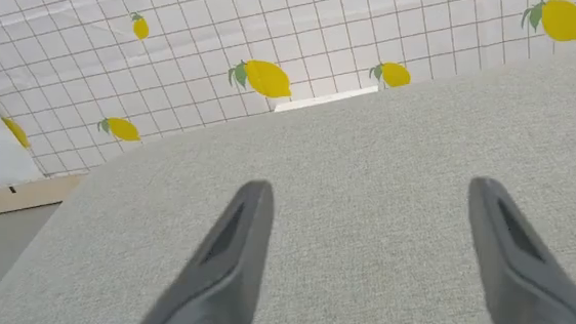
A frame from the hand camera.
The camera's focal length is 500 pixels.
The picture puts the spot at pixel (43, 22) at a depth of 101.7 cm.
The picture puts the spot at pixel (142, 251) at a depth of 37.8 cm.
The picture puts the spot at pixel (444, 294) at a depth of 25.8 cm.
